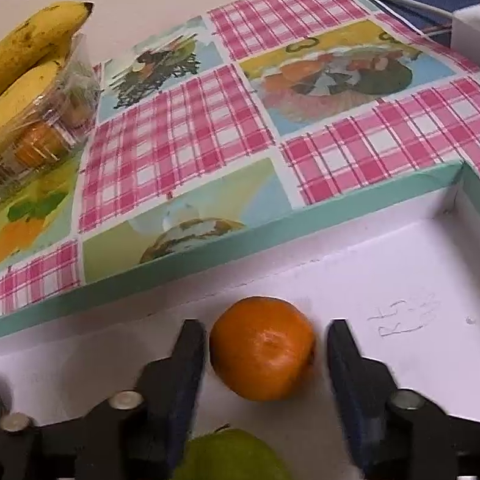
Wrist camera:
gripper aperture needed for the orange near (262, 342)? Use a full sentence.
The breadth of the orange near (262, 342) is about 3.4 cm.
